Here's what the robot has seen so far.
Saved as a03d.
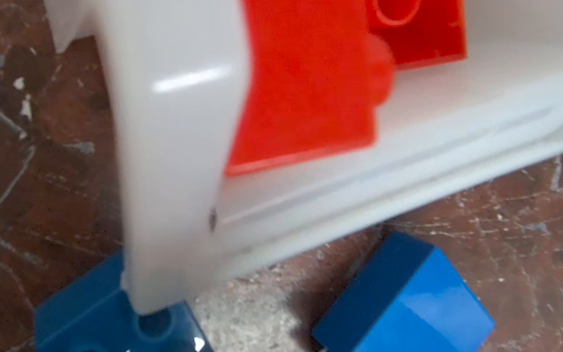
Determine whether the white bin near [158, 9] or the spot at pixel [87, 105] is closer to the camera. white bin near [158, 9]
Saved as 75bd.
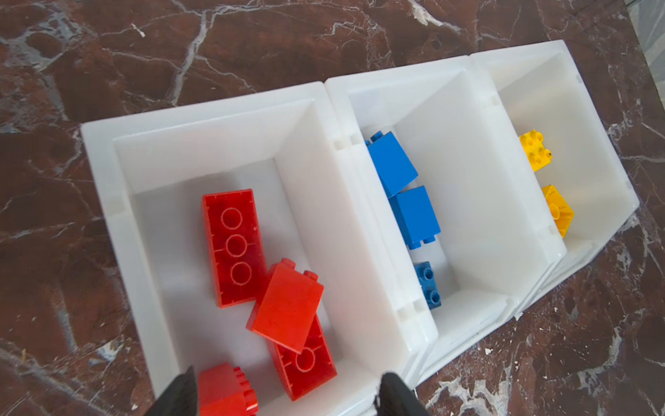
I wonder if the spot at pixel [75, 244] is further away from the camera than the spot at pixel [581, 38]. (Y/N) N.
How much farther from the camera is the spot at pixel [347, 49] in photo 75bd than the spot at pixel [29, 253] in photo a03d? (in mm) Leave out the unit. 202
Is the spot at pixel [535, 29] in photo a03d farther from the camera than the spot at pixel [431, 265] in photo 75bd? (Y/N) N.
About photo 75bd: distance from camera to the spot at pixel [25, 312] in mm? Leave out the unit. 155
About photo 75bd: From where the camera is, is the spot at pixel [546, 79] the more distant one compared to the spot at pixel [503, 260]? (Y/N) Y.
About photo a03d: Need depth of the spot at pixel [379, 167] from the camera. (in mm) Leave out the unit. 91
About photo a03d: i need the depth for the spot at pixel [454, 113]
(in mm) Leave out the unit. 95
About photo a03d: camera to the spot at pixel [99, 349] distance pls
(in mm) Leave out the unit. 90
